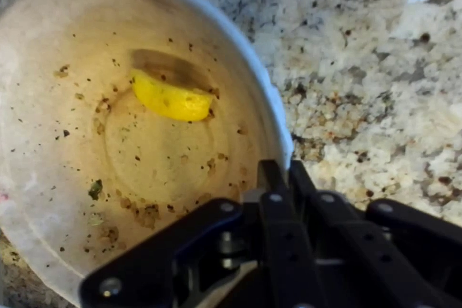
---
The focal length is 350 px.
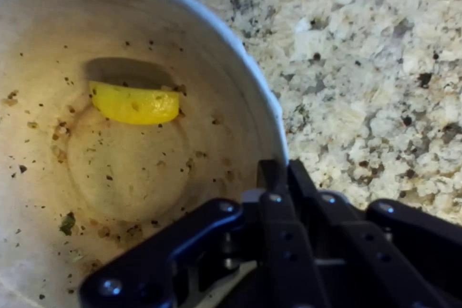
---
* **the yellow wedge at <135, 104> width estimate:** 2 centimeters.
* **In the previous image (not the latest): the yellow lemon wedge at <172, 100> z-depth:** 21 centimeters.
